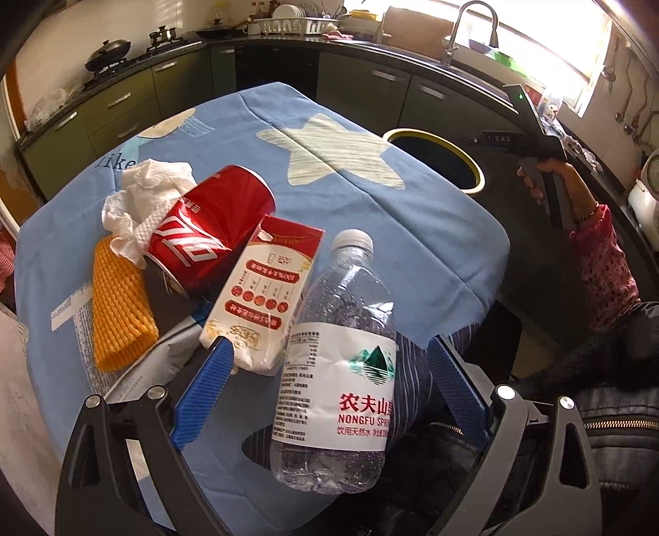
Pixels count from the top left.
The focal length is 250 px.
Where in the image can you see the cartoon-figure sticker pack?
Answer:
I can't answer that: there isn't a cartoon-figure sticker pack in the photo.
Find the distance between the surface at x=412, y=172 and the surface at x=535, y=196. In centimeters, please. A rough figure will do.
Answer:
20 cm
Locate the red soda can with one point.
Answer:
x=206, y=231
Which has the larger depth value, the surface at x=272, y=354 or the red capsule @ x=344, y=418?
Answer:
I don't see the red capsule anywhere in the frame.
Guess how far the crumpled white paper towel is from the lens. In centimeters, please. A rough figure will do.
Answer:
19 cm
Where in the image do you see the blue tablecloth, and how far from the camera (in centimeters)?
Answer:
x=371, y=206, 27 cm
